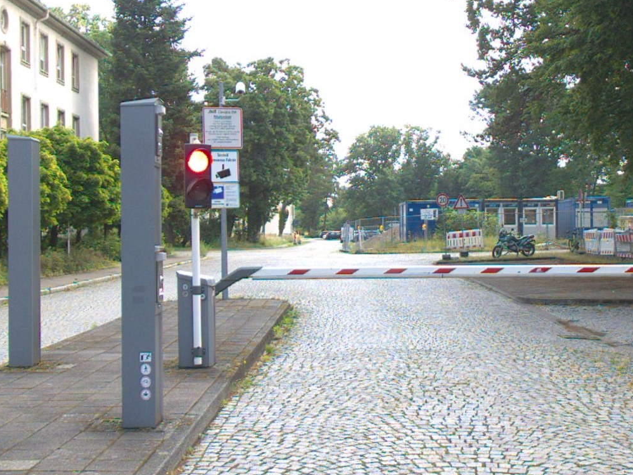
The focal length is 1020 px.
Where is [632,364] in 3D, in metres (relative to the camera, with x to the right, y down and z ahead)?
(3.50, 1.35, 11.21)

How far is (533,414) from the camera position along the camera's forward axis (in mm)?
8161

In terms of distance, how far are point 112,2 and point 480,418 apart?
184 ft

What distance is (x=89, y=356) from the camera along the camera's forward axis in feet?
36.5

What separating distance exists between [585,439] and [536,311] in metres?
13.1

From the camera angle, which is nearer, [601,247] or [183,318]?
[183,318]

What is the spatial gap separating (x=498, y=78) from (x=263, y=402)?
44.8 m

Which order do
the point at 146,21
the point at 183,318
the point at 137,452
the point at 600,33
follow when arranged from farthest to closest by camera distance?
the point at 146,21
the point at 600,33
the point at 183,318
the point at 137,452

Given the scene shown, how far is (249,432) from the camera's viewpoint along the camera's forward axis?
24.6 ft

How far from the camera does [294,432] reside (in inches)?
295

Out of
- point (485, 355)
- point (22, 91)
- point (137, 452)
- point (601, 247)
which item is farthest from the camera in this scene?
point (22, 91)

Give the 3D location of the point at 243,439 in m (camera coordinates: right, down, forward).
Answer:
(-0.52, 1.37, 7.36)

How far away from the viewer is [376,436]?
7417mm

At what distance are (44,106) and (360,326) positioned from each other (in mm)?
40300

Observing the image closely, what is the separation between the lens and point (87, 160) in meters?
37.9

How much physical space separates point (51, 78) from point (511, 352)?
149 ft

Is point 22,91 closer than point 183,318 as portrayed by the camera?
No

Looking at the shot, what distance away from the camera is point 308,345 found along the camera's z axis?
44.3 ft

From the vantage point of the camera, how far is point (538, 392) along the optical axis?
30.5 feet

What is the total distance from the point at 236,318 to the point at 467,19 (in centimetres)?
3317

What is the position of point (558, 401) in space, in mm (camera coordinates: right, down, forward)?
(2090, 1354, 8768)

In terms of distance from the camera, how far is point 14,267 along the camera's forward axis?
33.8 feet

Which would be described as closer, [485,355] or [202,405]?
[202,405]
